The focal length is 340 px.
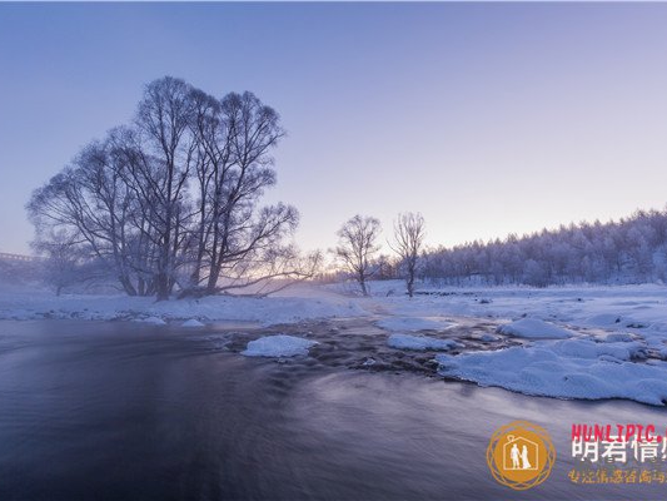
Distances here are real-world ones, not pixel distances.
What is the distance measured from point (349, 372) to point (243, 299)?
14338 millimetres

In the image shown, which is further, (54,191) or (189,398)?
(54,191)

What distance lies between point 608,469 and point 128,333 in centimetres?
1383

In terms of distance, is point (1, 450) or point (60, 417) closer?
point (1, 450)

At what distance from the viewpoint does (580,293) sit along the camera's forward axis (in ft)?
97.9

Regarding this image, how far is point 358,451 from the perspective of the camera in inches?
148

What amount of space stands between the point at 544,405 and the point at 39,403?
765cm

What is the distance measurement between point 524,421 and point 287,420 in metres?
3.21

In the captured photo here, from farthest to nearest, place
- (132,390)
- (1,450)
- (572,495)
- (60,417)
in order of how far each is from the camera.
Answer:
1. (132,390)
2. (60,417)
3. (1,450)
4. (572,495)

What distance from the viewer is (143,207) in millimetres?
21477

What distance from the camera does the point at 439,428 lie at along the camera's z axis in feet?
14.3

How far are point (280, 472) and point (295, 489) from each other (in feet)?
1.03

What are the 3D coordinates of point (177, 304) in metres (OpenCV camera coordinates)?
(-8.61, 3.01, 19.09)

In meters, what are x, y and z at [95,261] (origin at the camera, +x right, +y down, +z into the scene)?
(-15.75, 0.72, 23.07)

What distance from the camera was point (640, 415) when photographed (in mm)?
4700

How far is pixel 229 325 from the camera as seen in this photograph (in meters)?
15.1

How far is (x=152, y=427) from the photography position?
4.36m

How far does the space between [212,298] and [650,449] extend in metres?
19.9

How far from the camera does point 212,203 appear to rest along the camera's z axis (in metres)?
22.3

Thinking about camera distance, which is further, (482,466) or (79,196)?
(79,196)

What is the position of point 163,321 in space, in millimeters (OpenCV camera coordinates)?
(-7908, 3297, 16128)

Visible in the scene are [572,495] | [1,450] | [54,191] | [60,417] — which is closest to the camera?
[572,495]

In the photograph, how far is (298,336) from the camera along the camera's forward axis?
11503mm
